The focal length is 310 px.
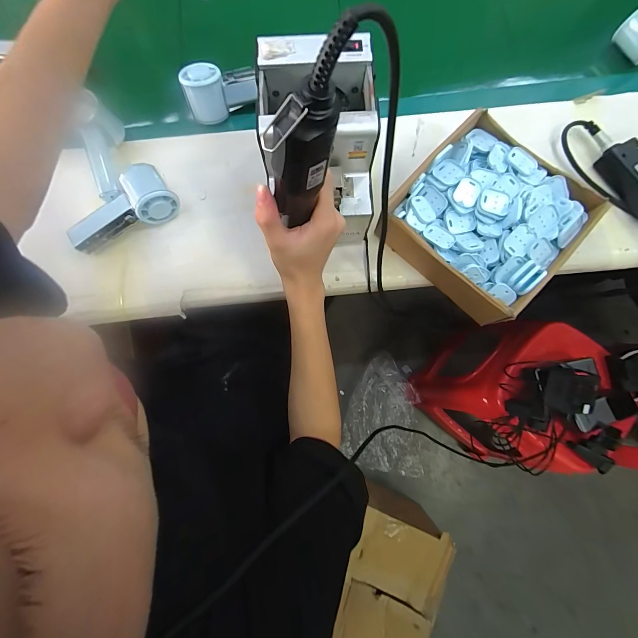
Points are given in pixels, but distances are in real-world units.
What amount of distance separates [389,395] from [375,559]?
464 mm

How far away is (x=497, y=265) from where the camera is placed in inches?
15.03

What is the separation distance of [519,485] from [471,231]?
0.99 m

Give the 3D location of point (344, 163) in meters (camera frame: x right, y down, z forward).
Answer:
(0.029, -0.177, 0.351)

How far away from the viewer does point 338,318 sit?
1260mm

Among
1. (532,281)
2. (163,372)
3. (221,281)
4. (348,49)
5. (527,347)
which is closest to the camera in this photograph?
(348,49)

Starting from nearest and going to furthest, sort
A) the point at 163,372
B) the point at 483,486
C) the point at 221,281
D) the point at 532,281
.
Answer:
the point at 532,281
the point at 221,281
the point at 163,372
the point at 483,486

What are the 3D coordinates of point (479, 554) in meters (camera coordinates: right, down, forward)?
(0.463, 0.678, 0.890)

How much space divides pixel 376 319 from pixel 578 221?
0.84 m

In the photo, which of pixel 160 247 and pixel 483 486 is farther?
pixel 483 486

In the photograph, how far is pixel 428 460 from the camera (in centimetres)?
101.3

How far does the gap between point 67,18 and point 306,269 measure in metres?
0.33

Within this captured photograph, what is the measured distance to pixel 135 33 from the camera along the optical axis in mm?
552

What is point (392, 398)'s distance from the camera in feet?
3.48

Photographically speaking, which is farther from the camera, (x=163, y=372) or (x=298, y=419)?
(x=163, y=372)

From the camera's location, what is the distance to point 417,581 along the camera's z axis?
68.9cm

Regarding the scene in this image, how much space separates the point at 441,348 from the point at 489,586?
0.70 m

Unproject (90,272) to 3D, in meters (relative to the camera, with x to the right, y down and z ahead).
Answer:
(-0.320, -0.066, 0.432)

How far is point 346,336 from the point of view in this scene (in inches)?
47.58

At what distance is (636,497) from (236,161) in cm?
142.0

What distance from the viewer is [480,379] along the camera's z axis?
0.75m

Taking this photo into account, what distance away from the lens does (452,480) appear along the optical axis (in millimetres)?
1022

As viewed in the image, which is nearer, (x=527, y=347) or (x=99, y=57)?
(x=99, y=57)
